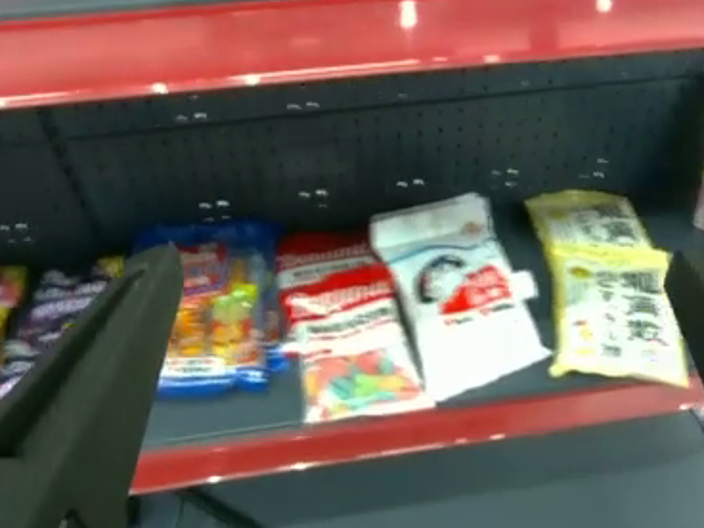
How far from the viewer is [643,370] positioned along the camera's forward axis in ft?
1.99

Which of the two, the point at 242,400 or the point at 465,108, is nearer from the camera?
the point at 242,400

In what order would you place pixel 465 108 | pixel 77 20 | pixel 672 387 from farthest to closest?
pixel 465 108 > pixel 672 387 > pixel 77 20

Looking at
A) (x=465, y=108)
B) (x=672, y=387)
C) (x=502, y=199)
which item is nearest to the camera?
(x=672, y=387)

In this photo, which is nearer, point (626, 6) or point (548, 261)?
point (626, 6)

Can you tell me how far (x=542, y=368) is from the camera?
2.073 feet

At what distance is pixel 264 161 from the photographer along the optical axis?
0.73 m

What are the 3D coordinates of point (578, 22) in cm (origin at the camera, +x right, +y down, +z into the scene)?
(12.1, -12.9, 33.5)

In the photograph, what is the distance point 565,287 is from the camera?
68.7 centimetres

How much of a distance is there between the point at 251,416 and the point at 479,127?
16.29 inches

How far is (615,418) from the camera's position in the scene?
632 millimetres

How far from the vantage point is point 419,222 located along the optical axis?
713 mm

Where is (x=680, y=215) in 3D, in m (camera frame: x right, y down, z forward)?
(0.424, -0.062, 0.796)

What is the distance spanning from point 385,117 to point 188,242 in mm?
269

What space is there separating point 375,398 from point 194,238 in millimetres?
301

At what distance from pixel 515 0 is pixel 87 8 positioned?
0.704ft

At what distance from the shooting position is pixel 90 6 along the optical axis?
0.32 metres

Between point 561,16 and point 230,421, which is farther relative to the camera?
point 230,421

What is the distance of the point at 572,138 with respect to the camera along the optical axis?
76.3cm

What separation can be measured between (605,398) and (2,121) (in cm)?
67.6

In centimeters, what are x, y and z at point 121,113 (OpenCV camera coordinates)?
(-24.0, -15.5, 67.2)

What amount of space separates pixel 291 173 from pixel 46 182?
0.887 feet

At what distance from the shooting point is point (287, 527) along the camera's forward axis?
0.91m
